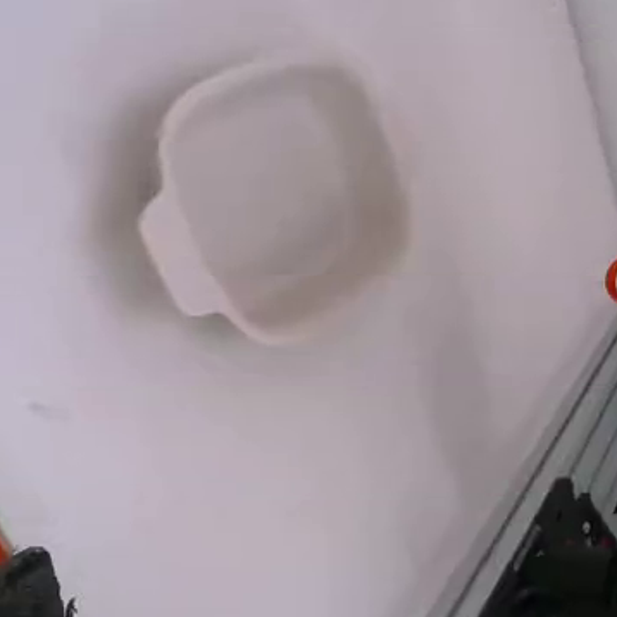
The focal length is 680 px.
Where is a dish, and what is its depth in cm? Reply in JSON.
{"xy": [274, 202], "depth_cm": 42.0}
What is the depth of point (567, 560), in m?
0.526
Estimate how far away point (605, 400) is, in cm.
74.8
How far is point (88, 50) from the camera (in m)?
0.332
